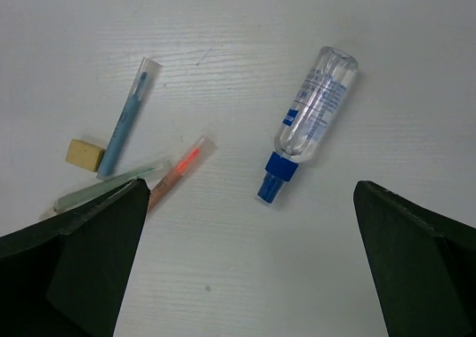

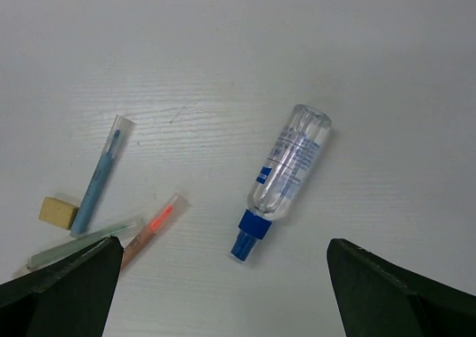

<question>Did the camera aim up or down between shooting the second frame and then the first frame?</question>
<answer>Down.</answer>
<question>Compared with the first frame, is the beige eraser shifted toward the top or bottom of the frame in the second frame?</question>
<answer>Bottom.</answer>
